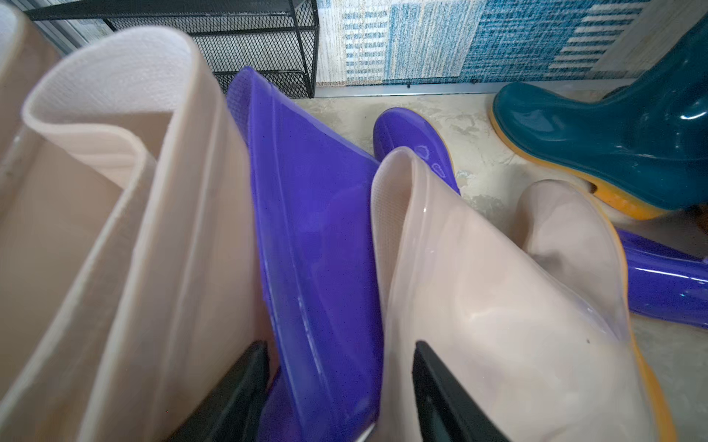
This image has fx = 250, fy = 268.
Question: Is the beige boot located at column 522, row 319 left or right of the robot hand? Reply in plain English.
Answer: Right, judging by the image.

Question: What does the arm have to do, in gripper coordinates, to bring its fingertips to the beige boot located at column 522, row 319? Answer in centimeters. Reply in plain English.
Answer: The gripper should go 11.5 cm right, 4.0 cm down and 5.0 cm forward.

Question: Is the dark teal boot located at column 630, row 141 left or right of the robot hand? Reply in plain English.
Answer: Right, judging by the image.

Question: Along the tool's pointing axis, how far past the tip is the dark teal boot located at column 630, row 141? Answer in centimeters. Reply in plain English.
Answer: 21.4 cm from the fingertips.

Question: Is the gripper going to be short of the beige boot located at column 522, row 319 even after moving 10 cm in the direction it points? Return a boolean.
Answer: False

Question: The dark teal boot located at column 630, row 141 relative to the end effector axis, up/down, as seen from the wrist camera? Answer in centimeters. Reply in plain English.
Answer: About 3.2 cm up.

